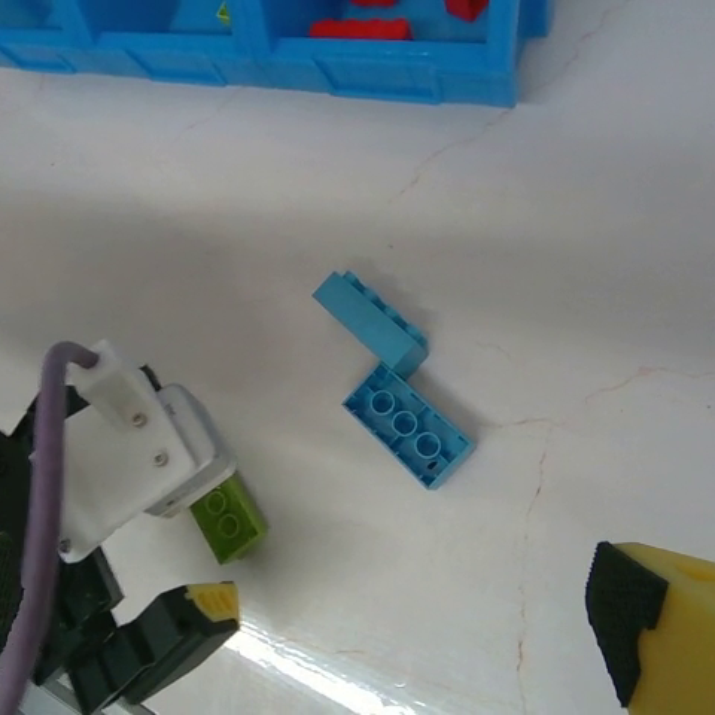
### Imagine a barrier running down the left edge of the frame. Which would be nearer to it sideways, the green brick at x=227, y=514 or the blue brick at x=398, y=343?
the green brick

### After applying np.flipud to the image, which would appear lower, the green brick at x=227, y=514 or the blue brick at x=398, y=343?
the blue brick

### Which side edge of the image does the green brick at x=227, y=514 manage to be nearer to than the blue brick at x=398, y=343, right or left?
left

